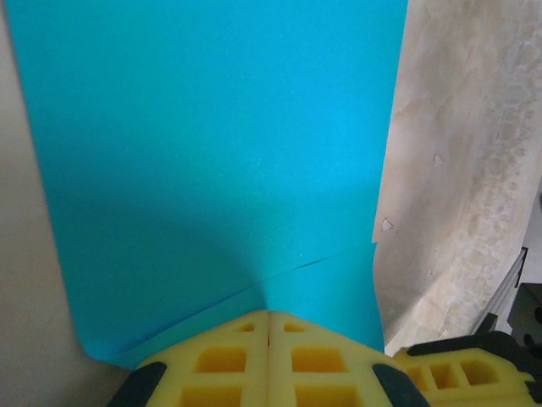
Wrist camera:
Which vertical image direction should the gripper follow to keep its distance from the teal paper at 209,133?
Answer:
down
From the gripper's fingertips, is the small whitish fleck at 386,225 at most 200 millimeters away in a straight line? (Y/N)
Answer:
Y
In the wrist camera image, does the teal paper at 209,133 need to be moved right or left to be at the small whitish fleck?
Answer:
right
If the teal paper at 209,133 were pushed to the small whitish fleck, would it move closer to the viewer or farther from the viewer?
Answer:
farther
